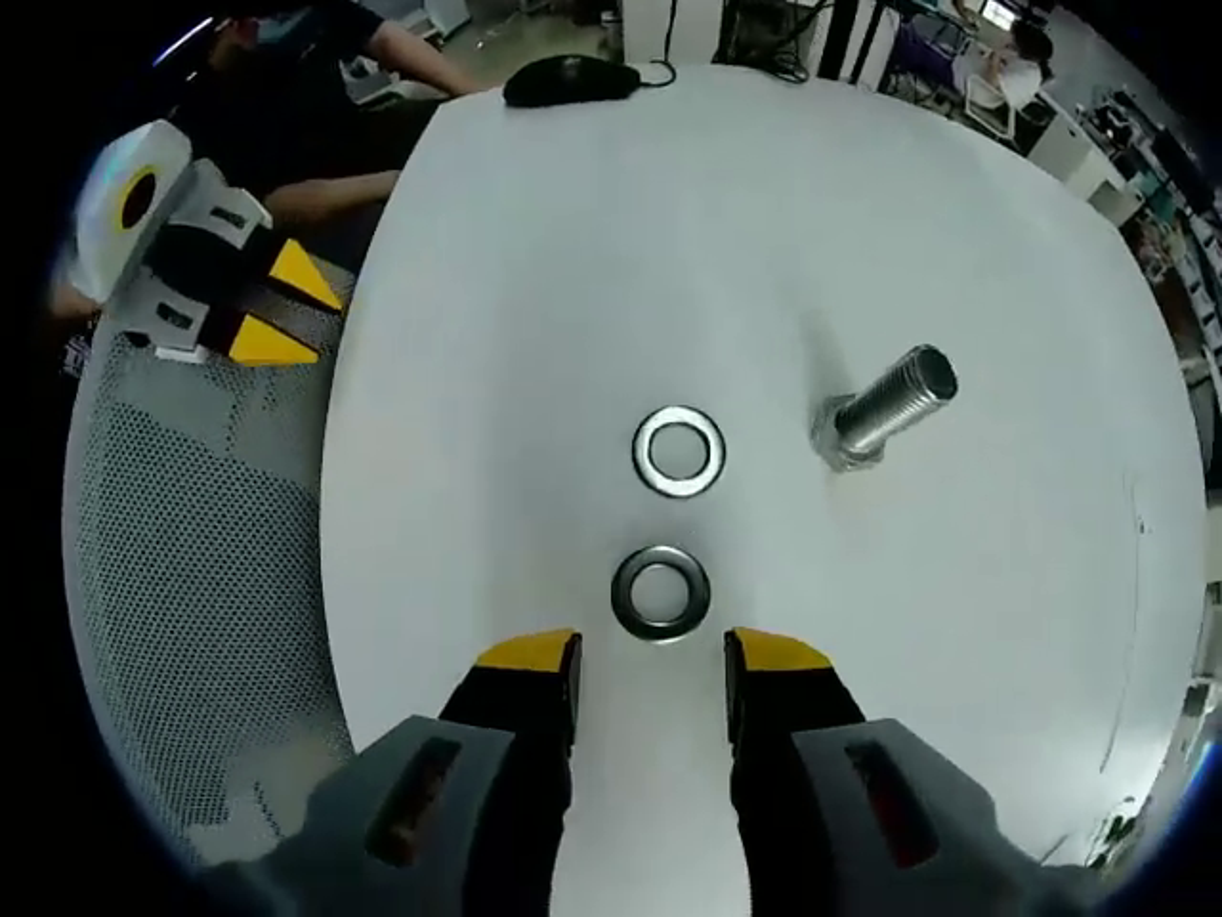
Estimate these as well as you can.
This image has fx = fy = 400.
width of the silver metal washer @ x=680, y=488 in scene - 35 mm.
depth at the silver metal washer @ x=680, y=488 - 149 mm.
